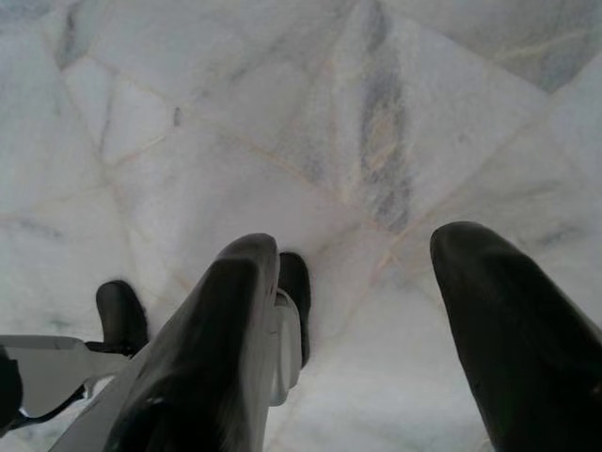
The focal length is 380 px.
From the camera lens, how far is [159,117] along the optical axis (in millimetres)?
658

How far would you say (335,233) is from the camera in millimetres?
624

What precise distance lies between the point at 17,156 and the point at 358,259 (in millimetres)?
647

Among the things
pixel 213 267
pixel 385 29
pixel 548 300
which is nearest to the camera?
pixel 548 300

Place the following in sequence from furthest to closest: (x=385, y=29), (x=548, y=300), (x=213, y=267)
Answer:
(x=385, y=29), (x=213, y=267), (x=548, y=300)

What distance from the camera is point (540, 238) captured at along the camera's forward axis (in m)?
0.598

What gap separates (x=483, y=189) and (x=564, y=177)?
0.127m

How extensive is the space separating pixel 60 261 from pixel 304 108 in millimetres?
521

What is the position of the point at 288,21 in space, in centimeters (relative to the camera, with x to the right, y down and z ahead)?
(-1.9, -33.3, 63.2)

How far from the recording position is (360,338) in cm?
62.4

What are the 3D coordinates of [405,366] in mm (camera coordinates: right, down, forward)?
(174, 239, 617)

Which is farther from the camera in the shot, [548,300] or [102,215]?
[102,215]

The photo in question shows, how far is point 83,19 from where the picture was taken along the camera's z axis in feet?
2.204

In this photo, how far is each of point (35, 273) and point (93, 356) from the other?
1.104ft

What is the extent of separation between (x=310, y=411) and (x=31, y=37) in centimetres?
83.6

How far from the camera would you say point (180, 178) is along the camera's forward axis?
65.8 centimetres

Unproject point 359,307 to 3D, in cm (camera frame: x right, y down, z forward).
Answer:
(9.9, 14.2, 62.1)

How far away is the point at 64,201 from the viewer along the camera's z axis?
0.690 metres

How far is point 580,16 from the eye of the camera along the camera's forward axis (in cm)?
59.1

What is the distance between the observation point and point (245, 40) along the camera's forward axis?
0.642m

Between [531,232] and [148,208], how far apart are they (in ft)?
2.110

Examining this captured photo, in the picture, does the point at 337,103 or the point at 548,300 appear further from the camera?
the point at 337,103
